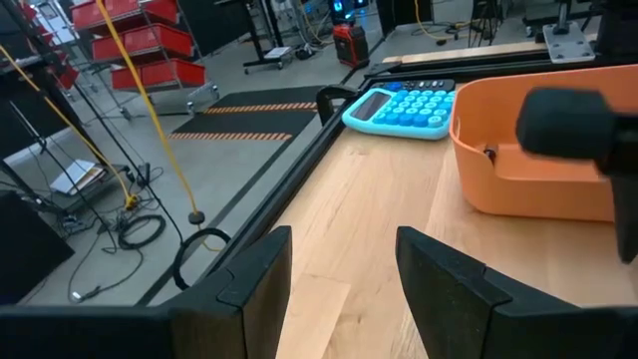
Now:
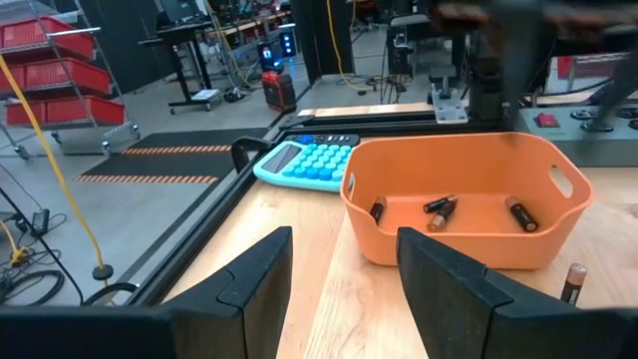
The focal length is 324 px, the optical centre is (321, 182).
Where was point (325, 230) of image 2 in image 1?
[422, 178]
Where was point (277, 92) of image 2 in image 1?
[349, 46]
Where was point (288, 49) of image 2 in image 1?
[360, 0]
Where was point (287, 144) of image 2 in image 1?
[375, 91]
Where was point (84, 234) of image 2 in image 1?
[178, 185]
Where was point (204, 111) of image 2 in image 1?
[277, 69]
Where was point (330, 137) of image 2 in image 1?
[421, 83]
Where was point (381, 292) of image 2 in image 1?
[489, 242]
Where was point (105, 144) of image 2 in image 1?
[189, 104]
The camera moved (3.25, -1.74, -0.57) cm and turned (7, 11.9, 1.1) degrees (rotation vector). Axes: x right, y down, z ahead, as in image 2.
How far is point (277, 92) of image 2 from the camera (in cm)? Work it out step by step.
Match in image 1: (349, 46)
Lens distortion: small
Without the rotation = (349, 46) rotated by (-7, -11.9, -1.1) degrees = (279, 90)
Disparity in x = 279 − 277 = 2 px, too small to triangulate
Estimated depth ≈ 329.3 cm
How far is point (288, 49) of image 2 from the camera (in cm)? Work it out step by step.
Match in image 1: (360, 0)
Lens distortion: small
Without the rotation = (360, 0) rotated by (-7, -11.9, -1.1) degrees = (289, 49)
Disparity in x = 289 − 288 = 1 px, too small to triangulate
Estimated depth ≈ 491.0 cm
